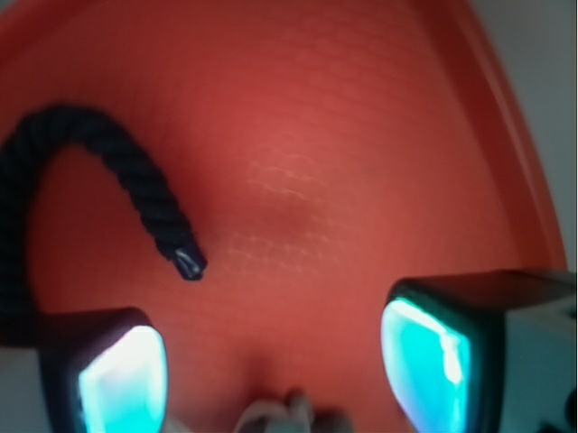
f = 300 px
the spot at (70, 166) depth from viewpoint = 0.124 m
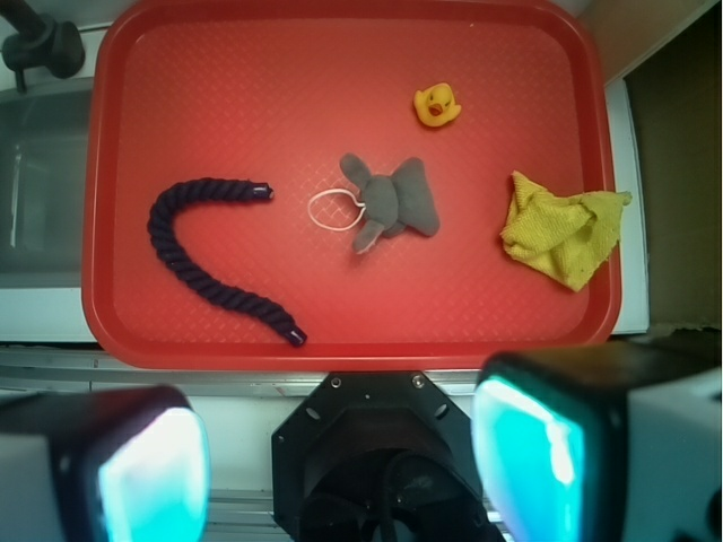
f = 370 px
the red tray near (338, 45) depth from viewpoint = 0.293 m
